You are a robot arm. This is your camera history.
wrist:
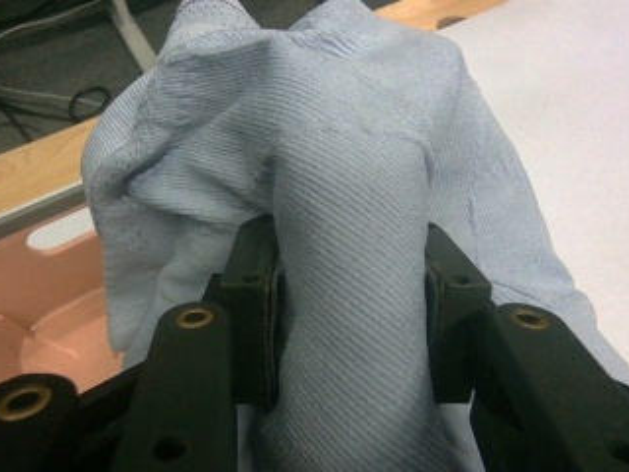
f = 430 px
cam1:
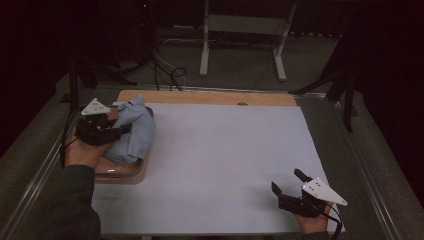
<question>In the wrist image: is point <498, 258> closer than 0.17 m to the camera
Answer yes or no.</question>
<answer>yes</answer>
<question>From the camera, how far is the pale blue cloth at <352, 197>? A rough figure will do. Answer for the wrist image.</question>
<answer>~0.08 m</answer>
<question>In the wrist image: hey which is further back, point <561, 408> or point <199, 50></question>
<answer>point <199, 50></answer>
